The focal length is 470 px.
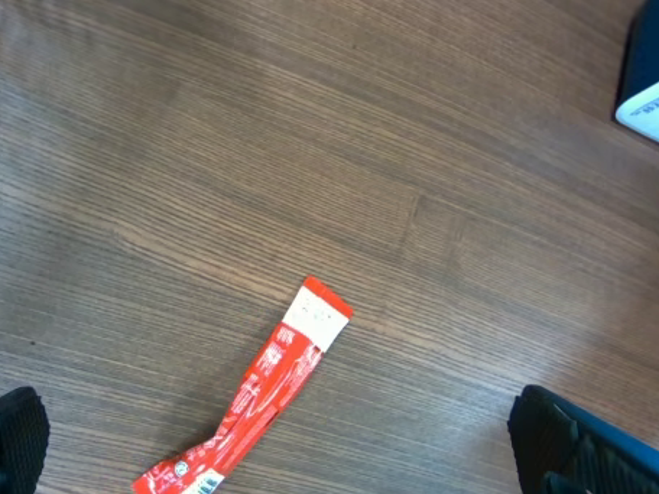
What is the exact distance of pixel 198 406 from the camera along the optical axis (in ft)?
0.811

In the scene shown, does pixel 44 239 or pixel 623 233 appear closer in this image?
pixel 44 239

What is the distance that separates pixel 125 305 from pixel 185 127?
10.5cm

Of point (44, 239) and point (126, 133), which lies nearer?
point (44, 239)

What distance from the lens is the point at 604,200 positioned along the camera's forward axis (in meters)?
0.369

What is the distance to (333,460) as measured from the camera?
0.271 m

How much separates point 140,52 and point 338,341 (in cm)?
20.3

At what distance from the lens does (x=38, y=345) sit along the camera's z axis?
0.222 metres

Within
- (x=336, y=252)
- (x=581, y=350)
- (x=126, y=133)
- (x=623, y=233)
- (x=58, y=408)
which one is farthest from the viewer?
(x=623, y=233)

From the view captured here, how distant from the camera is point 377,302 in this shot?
0.292 metres

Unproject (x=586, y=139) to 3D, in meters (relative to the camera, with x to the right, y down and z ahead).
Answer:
(0.190, -0.081, 0.370)

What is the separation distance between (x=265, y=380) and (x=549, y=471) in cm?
18.4

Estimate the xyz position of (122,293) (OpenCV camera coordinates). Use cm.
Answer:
(-11.1, 2.5, 24.0)

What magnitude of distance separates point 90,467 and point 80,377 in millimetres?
45

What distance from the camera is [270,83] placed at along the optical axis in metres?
0.284

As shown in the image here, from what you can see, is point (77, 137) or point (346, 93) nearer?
point (77, 137)

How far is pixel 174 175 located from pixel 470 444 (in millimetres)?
245

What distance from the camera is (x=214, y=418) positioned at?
0.819 feet

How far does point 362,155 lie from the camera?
300 mm

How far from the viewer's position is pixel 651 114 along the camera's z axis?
1.195 feet

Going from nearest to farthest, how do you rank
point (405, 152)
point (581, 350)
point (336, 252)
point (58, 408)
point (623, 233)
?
point (58, 408) < point (336, 252) < point (405, 152) < point (581, 350) < point (623, 233)

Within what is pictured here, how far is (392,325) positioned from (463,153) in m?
0.128

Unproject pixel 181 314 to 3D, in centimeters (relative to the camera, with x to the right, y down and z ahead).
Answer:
(-8.1, 3.7, 24.9)
